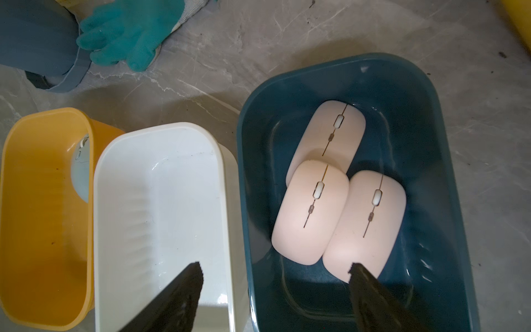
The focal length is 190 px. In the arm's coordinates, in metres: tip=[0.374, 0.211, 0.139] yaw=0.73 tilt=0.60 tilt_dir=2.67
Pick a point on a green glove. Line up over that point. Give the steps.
Green glove: pixel (128, 26)
Where the gripper would land: (293, 231)
Offset right in the picture: about -0.244 m
Offset up in the picture: about 0.256 m
Picture right, in the arm's axes = (cos(yaw), sin(yaw)) = (cos(0.73), sin(0.73)) = (0.745, 0.667)
Picture up, in the arm's axes = (-sin(yaw), cos(yaw)) = (-0.667, 0.745)
Move = offset right * picture right + offset up * picture up = -0.244 * (0.745, 0.667) + 0.256 * (-0.667, 0.745) = (-0.353, 0.028) m
New position = tip + move = (0.374, 0.211) + (-0.353, 0.028) = (0.021, 0.239) m
Length of the move = sqrt((-0.353)^2 + 0.028^2) = 0.354 m
Lined up before moving (within 0.02 m)? 0.354 >= 0.02, so no
